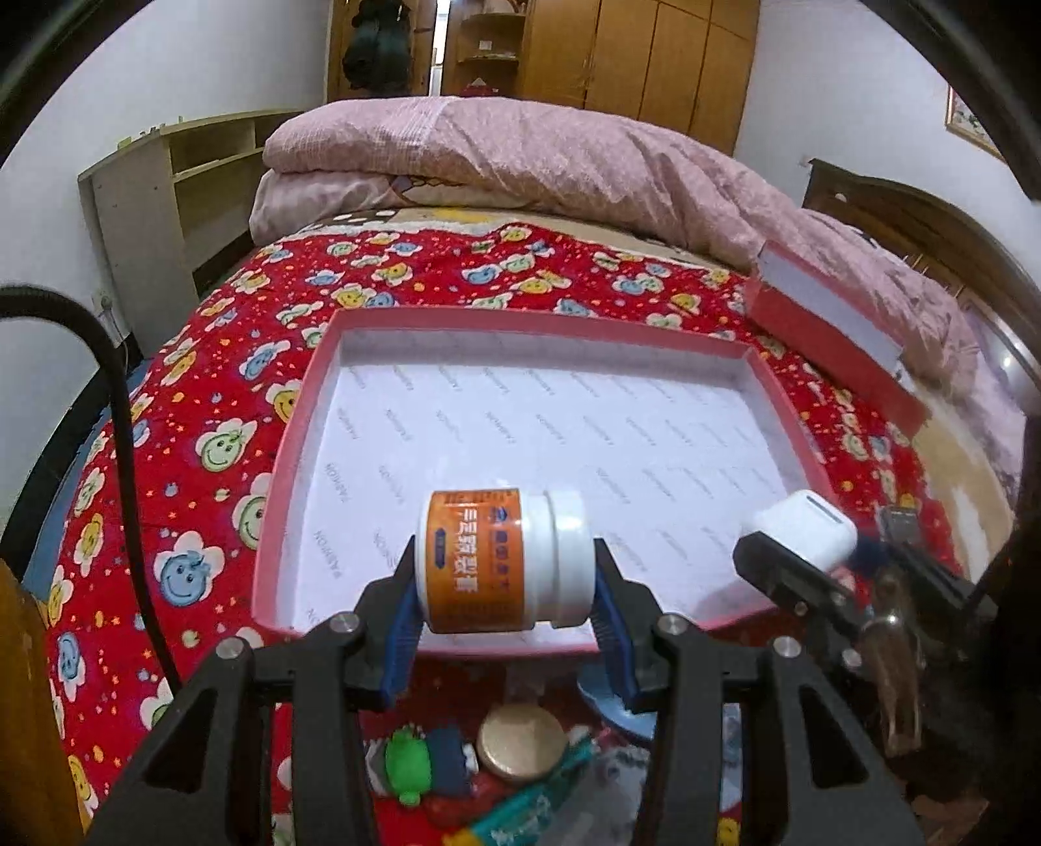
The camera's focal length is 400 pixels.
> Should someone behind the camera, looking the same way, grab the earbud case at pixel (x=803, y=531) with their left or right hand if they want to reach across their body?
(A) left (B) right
A
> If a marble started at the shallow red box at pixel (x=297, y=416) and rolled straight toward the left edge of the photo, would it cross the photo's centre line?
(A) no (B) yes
A
